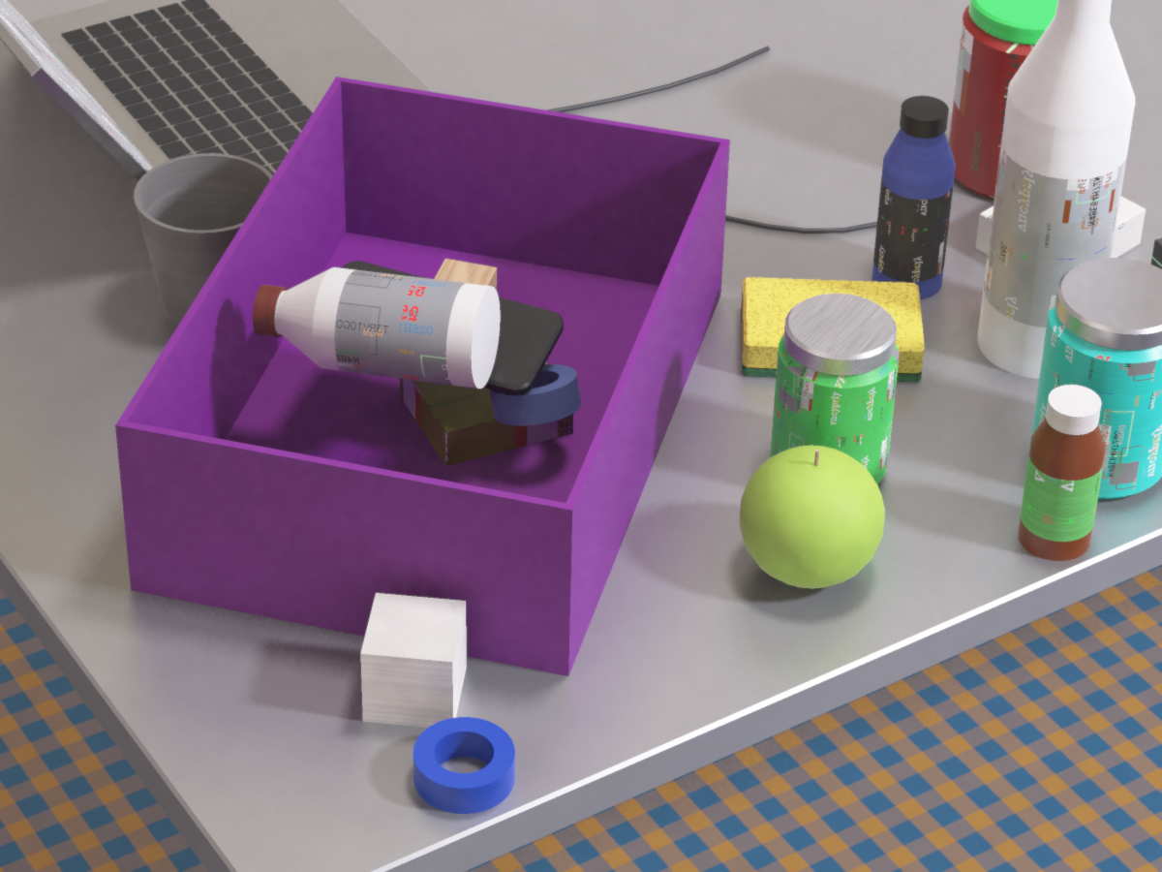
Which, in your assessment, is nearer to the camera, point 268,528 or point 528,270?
point 268,528

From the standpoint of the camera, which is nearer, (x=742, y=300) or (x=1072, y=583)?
(x=1072, y=583)

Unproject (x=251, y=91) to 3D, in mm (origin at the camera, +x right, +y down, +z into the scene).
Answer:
(-232, -242, 2154)

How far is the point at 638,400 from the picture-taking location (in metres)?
1.765

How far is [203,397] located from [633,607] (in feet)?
0.937

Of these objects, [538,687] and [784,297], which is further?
[784,297]

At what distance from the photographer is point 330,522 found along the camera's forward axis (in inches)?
66.17

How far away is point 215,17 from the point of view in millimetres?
2232

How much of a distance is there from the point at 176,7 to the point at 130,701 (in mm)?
729

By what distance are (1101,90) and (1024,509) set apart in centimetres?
25.3

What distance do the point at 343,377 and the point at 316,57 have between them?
369 mm

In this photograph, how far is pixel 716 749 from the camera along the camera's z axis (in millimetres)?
1688

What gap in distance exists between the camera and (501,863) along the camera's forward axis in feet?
9.244

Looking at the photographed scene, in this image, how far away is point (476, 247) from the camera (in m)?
2.016

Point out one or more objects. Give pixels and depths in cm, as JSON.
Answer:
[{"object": "cube", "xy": [412, 660], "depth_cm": 164.0}]

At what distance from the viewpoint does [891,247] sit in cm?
197.3

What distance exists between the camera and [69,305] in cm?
197.0

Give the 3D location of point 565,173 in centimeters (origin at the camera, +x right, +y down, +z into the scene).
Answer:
(-1.0, -16.8, 196.2)
